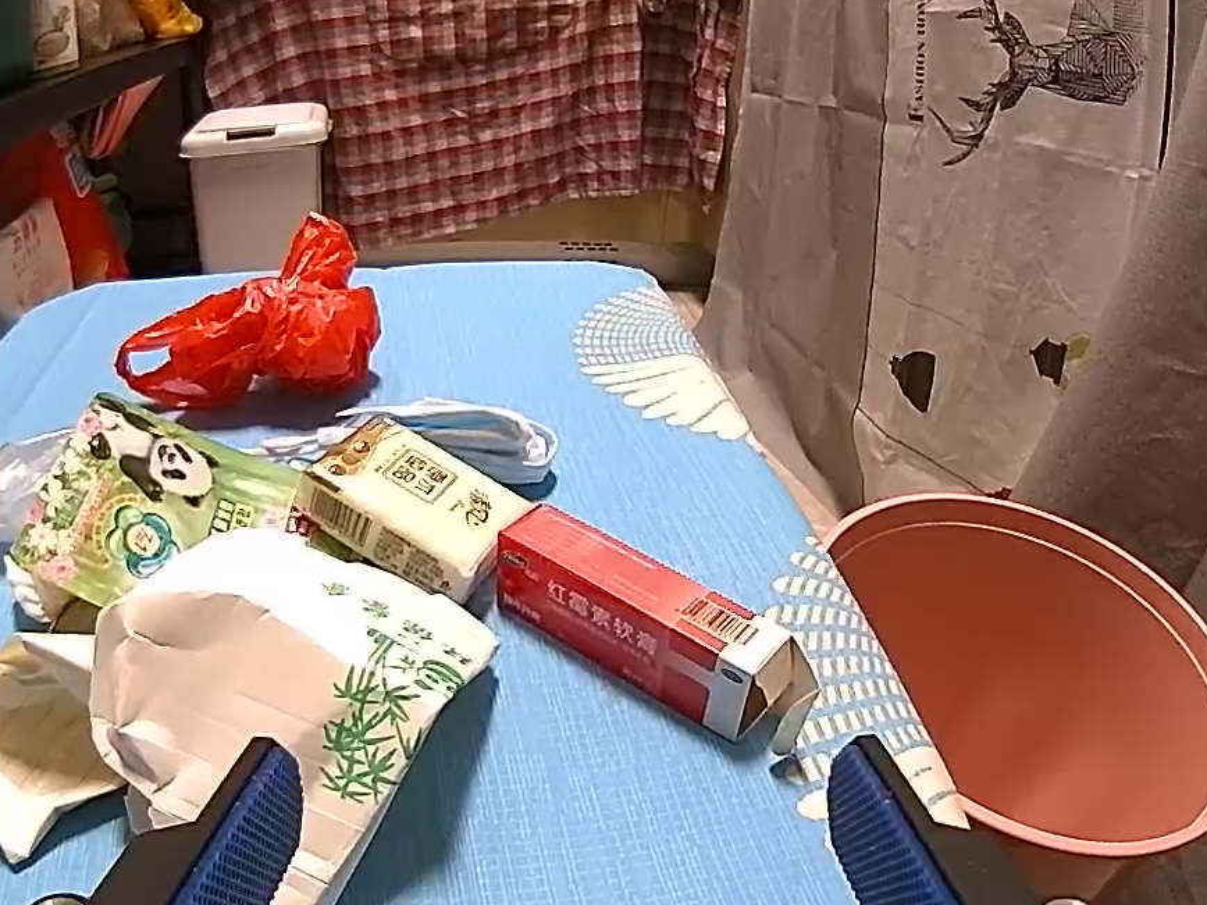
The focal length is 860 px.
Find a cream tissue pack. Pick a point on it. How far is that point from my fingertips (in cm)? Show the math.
Where the fingertips would meet: at (567, 746), depth ≈ 13.1 cm
Cream tissue pack: at (416, 508), depth ≈ 30.2 cm
Forward = object depth − fingertip depth = 30.2 − 13.1 = 17.1 cm
Right of the fingertips ≈ -5.4 cm
Down from the fingertips ≈ -4.0 cm
Total distance = √(forward² + right² + down²) = √(17.1² + (-5.4)² + (-4.0)²) = 18.4 cm
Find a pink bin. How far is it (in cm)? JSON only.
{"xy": [1053, 688], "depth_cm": 46.8}
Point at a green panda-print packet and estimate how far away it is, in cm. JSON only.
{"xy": [145, 501], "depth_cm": 27.1}
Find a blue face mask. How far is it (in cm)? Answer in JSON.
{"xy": [484, 433], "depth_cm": 35.7}
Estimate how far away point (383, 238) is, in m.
1.26
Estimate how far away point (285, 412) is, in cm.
41.8
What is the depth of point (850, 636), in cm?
30.3
